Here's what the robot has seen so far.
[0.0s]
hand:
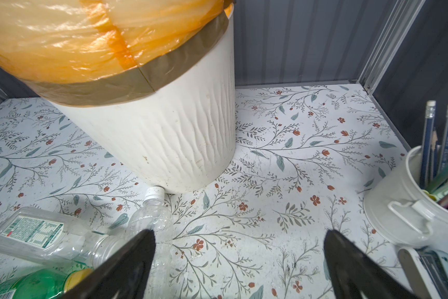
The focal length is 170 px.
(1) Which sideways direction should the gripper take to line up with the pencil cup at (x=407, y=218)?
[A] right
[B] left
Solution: A
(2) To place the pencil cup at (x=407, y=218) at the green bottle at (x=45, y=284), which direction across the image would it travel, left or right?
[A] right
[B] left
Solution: B
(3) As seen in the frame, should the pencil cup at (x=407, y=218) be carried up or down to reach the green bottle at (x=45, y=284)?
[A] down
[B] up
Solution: A
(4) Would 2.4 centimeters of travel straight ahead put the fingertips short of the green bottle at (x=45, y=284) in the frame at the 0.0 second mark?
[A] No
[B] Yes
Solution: B
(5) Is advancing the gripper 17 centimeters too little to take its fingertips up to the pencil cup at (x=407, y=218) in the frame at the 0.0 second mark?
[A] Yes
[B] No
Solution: B
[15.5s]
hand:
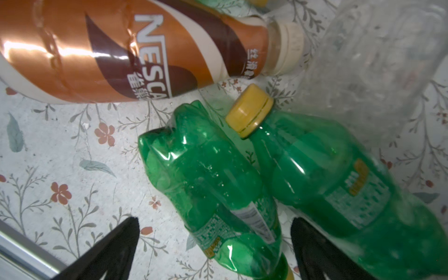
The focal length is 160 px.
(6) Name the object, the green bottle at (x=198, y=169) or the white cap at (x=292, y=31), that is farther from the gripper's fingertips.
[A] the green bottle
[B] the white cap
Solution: B
